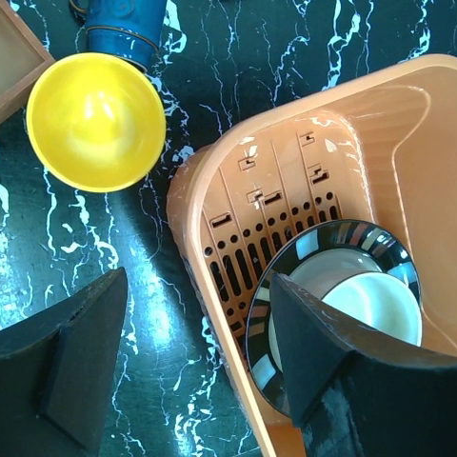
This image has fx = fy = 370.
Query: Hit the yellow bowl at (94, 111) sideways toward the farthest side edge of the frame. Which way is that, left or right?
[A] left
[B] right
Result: [B] right
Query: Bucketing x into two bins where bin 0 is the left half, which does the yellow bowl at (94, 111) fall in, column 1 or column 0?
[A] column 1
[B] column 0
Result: [B] column 0
